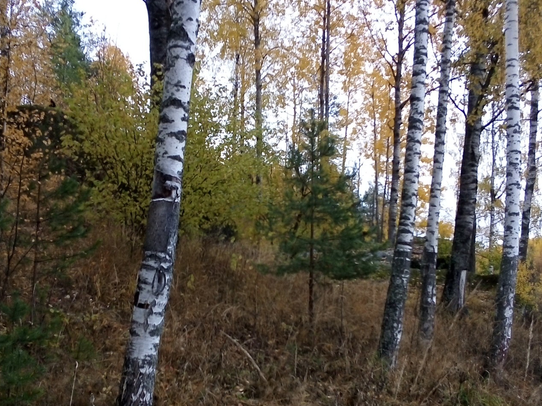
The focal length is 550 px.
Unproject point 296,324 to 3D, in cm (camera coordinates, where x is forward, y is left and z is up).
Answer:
(877, -41, -196)

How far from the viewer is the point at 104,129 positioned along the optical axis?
28.9 ft

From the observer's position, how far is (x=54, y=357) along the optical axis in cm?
482

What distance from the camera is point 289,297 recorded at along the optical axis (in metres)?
9.71

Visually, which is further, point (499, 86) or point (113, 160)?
point (499, 86)

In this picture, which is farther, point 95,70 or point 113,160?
point 95,70

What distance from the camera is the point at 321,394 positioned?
6471 mm

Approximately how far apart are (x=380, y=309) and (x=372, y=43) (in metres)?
10.3

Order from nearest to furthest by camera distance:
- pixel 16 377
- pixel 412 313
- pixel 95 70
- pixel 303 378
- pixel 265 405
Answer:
pixel 16 377 < pixel 265 405 < pixel 303 378 < pixel 412 313 < pixel 95 70

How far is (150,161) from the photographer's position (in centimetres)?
887

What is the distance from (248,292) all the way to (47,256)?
147 inches

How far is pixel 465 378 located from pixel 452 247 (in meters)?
4.58

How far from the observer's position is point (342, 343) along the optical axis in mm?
8035

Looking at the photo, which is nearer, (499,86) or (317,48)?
(499,86)

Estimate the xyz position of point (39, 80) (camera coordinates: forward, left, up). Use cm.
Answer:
(920, 384, 202)

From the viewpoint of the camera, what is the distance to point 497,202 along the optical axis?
2356 cm

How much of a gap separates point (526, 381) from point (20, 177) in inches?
279

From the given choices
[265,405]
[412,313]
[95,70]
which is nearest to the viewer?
[265,405]

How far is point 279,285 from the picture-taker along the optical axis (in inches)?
402

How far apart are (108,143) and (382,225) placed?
20676mm

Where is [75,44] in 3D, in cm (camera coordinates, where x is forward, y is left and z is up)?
(2450, 856, 694)

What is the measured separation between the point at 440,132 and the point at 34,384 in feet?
22.6

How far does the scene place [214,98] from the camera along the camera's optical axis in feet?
31.1
